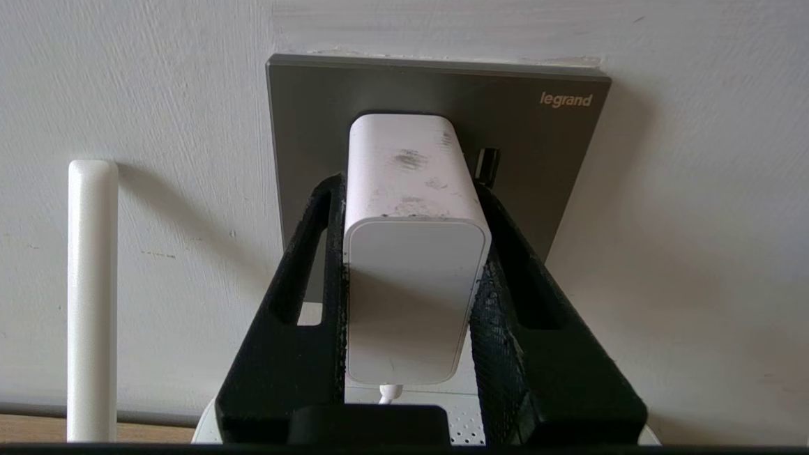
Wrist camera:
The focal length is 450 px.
Would you say the white adapter is wider than 1.7 centimetres? Yes or no?
yes

In the photo, compared with the white adapter, is the dark grey wall socket down or up?
up

